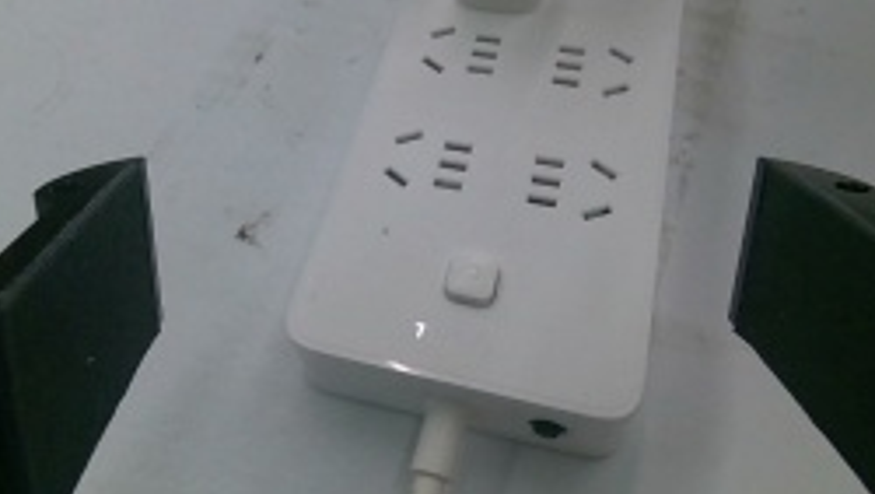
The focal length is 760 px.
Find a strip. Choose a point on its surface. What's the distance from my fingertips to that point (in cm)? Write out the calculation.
Where the fingertips would meet: pixel (443, 243), depth ≈ 11.4 cm
Strip: pixel (512, 229), depth ≈ 19.5 cm
Ahead = object depth - fingertip depth = 19.5 - 11.4 = 8.1 cm
Right of the fingertips ≈ 2.5 cm
Down from the fingertips ≈ 0.2 cm
Distance = √(ahead² + right² + down²) = √(8.1² + 2.5² + 0.2²) = 8.5 cm
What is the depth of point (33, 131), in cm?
27.3
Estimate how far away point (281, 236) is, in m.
0.24
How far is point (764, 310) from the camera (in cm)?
10.7
